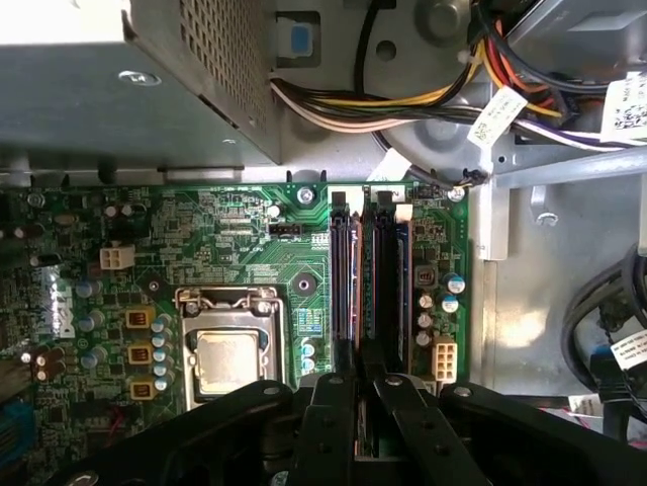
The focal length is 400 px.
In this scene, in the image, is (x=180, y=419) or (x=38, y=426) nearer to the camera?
(x=180, y=419)

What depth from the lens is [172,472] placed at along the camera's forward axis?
77mm

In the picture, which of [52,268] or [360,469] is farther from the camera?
[52,268]

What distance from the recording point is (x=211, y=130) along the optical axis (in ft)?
0.353

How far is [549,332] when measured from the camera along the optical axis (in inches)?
8.45

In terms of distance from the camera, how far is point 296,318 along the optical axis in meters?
0.198

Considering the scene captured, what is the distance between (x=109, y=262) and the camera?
0.621 ft

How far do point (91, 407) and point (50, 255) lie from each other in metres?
0.081

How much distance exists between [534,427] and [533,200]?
12.8 centimetres

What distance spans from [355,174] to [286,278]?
0.062 m

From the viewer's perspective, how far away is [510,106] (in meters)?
0.160

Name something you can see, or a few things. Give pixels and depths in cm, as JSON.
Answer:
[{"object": "green motherboard", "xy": [234, 244], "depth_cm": 19.6}, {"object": "CPU socket", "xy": [227, 358], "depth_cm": 19.7}, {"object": "grey power supply", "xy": [122, 91], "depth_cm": 7.1}]

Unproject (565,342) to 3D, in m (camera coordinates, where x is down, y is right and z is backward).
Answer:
(0.050, 0.127, -0.208)

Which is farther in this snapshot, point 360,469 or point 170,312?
point 170,312

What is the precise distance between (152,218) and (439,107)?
14.8 centimetres

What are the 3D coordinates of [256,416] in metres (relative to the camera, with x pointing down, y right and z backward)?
(0.042, -0.017, -0.098)

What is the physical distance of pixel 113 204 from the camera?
195 millimetres

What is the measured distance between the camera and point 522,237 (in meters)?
0.209
